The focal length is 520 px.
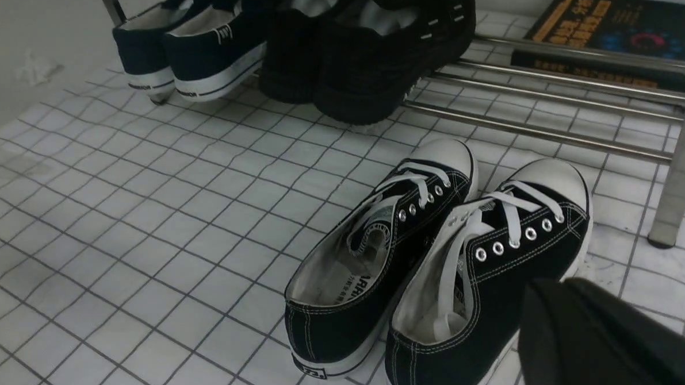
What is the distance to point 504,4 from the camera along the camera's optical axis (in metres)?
0.738

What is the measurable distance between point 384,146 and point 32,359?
1.149 ft

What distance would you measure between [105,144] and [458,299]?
452 millimetres

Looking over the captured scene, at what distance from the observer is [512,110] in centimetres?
55.7

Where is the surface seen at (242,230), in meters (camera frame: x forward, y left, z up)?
(0.463, 0.088, -0.034)

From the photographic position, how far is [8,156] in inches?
23.79

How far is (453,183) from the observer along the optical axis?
1.315 feet

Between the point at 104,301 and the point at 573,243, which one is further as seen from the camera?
the point at 104,301

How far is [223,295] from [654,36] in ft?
1.763

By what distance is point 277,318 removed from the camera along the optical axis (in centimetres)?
38.9

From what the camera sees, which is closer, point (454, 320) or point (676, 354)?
point (676, 354)

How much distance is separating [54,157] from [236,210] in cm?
25.6

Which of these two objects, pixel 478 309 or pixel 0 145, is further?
pixel 0 145

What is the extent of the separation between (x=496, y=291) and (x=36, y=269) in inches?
15.45

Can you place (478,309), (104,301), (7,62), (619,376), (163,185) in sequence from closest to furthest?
(619,376) → (478,309) → (104,301) → (163,185) → (7,62)

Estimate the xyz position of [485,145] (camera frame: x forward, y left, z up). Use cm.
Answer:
(50.7, -13.8, 4.5)

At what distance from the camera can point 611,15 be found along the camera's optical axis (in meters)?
0.629

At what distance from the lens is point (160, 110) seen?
2.080 feet

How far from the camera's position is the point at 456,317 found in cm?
31.2

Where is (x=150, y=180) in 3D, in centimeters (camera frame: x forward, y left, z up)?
(53.5, 19.7, 1.2)

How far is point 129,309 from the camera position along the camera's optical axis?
0.415 m

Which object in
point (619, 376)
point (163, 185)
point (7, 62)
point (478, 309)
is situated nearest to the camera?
point (619, 376)

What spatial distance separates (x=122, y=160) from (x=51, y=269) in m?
0.151
